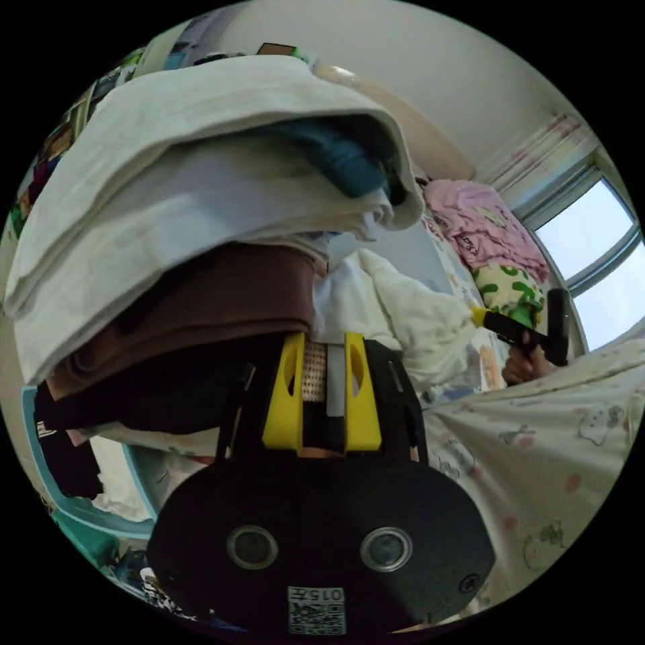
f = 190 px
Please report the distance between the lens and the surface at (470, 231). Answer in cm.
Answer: approx. 87.5 centimeters
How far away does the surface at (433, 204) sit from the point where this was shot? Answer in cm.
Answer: approx. 107.3 centimeters
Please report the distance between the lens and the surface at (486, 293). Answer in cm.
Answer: approx. 86.1 centimeters
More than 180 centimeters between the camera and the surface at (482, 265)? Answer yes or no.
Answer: no
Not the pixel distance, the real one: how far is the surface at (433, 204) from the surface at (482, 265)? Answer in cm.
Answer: approx. 58.0 centimeters
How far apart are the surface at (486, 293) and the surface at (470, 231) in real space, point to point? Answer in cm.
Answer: approx. 39.8 centimeters
